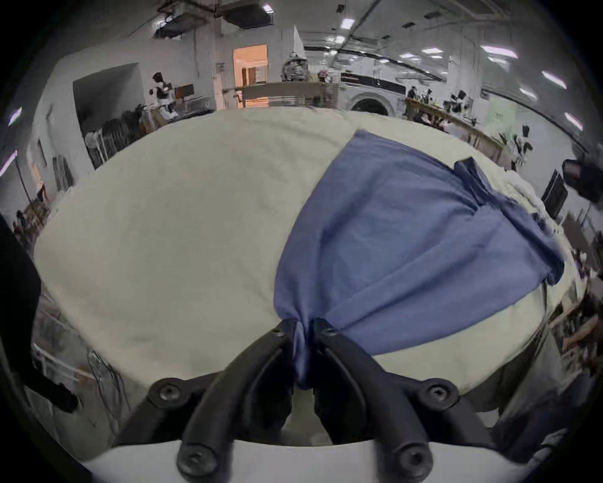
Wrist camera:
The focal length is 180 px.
Depth reading at the point at (x=173, y=130)?
Answer:
~19.6 inches
How far off is the point at (x=380, y=97) from whoever took this picture?
Answer:
~42.2 inches
If I'm looking through this camera, how far away is the point at (x=395, y=97)?
Answer:
~41.0 inches
Any idea how far the point at (x=325, y=98) is from the point at (x=396, y=113)?
Answer:
~25.3 inches
What's the distance between the point at (x=380, y=97) and the point at (x=395, y=97)?
Answer:
~5.4 inches
Report the depth value at the point at (x=411, y=115).
Answer:
~46.9 inches
